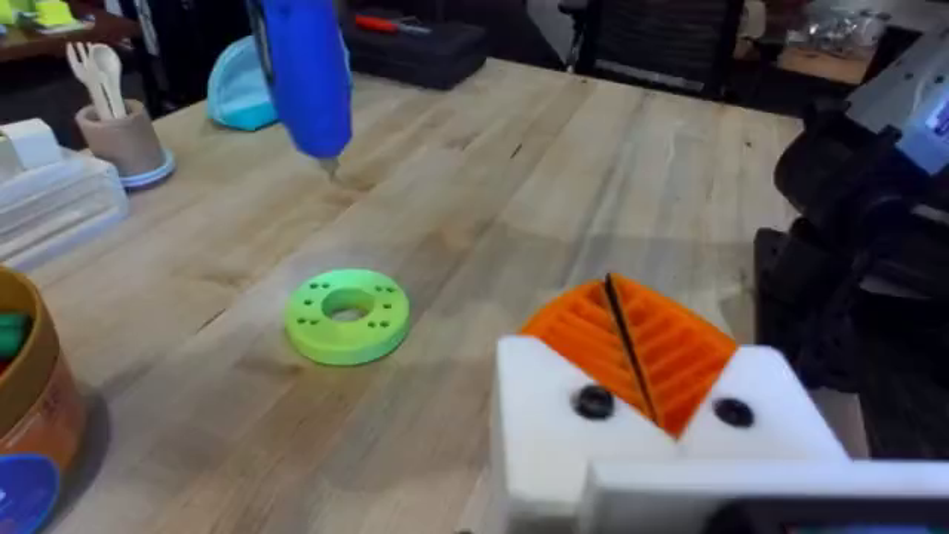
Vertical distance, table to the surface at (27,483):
4.1 centimetres.
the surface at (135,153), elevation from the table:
3.6 centimetres.
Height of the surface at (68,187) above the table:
4.0 centimetres.
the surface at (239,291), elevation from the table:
0.0 centimetres.
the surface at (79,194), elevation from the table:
3.2 centimetres.
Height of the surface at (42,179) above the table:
4.8 centimetres.
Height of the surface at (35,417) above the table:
6.9 centimetres.
